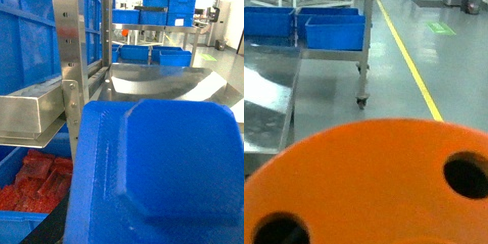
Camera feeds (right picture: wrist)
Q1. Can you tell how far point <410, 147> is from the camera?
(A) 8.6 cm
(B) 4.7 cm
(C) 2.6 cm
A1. A

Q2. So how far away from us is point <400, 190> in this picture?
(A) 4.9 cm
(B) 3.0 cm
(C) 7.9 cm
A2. C

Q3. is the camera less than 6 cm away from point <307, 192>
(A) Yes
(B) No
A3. B

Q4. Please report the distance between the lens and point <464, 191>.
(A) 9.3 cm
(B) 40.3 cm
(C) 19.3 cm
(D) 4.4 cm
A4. A

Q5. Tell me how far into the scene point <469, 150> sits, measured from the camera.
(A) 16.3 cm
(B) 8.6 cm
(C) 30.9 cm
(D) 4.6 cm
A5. B

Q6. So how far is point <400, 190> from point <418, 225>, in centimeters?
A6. 0.8 cm

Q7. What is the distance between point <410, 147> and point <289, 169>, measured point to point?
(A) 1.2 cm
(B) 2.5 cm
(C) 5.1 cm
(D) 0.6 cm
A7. B

